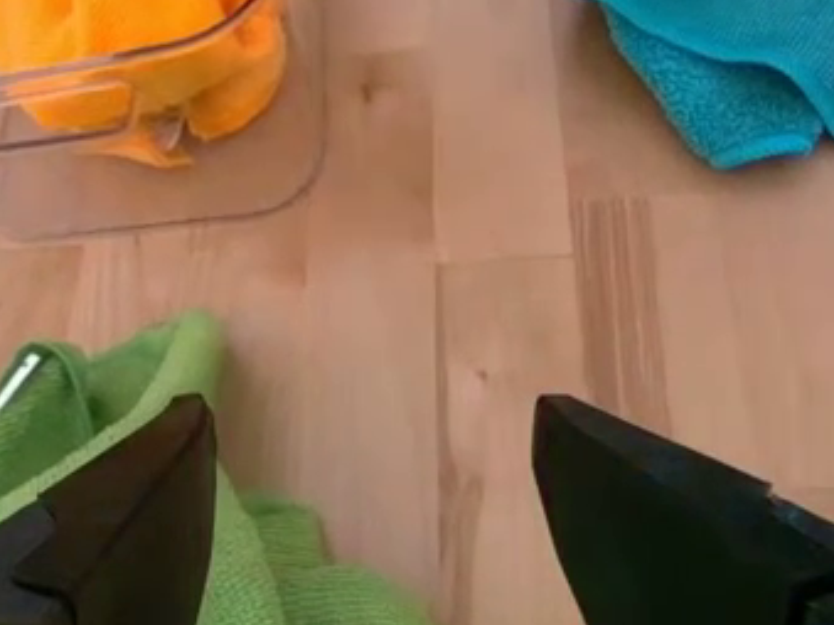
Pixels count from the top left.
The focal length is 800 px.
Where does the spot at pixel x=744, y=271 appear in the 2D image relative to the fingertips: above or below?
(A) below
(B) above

(B) above

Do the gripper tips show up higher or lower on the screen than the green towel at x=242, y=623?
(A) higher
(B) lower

(A) higher

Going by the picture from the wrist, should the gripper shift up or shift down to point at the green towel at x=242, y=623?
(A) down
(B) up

(A) down

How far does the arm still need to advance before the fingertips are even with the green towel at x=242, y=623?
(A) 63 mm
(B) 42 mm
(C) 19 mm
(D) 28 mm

(B) 42 mm

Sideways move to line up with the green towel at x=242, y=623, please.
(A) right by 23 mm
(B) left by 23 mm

(B) left by 23 mm

